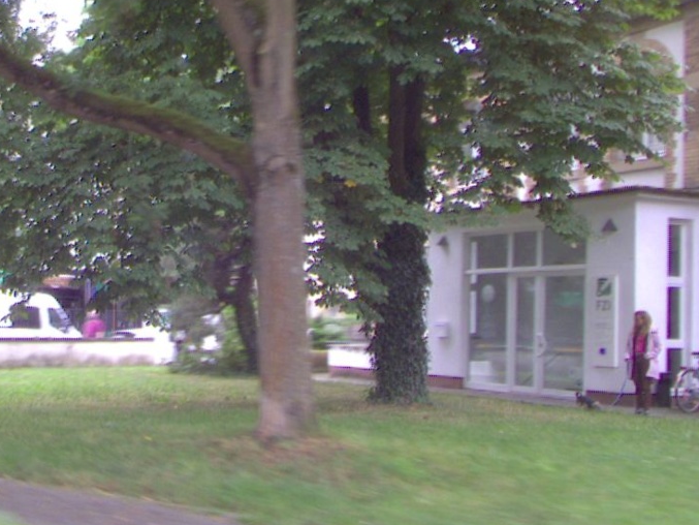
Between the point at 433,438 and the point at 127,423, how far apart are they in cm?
328

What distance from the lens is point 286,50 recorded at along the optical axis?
29.5 ft

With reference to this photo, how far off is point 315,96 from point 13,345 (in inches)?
534

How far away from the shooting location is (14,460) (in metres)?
8.02

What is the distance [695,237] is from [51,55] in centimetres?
1393

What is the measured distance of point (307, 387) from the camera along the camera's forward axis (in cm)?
897

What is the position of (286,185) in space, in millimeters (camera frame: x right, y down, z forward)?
(-560, -648, 9004)

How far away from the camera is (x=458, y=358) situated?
23.3 meters

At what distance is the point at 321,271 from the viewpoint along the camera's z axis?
13.3 m

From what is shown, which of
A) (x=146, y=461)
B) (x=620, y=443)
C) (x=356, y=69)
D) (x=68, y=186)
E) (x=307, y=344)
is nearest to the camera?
(x=146, y=461)

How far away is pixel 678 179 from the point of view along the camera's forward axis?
21615 millimetres

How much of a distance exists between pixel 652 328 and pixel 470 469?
31.1 ft

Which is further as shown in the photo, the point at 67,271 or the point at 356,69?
the point at 356,69

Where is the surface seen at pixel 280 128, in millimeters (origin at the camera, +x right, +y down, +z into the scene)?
(-620, -1125, 9024)

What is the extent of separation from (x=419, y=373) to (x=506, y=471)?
719cm

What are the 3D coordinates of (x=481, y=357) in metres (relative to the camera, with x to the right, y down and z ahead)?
(2.87, 2.08, 24.61)

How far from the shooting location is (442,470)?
9.06m

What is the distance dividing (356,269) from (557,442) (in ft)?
13.6

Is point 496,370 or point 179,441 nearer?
point 179,441

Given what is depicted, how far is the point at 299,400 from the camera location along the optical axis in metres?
8.95

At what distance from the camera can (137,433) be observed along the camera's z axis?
9808mm

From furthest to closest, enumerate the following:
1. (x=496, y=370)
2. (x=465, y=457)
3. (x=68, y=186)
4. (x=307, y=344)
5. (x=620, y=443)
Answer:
(x=496, y=370) → (x=68, y=186) → (x=620, y=443) → (x=465, y=457) → (x=307, y=344)

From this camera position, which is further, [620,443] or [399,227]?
[399,227]
